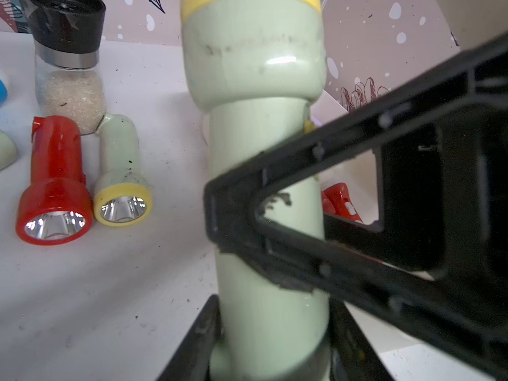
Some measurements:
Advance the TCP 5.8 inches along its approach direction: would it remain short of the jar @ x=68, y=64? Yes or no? Yes.
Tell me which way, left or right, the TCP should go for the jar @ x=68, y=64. Left.
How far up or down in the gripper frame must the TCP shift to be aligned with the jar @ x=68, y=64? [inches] Up: 2.5 inches.
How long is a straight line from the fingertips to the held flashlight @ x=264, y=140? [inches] About 2.6 inches.
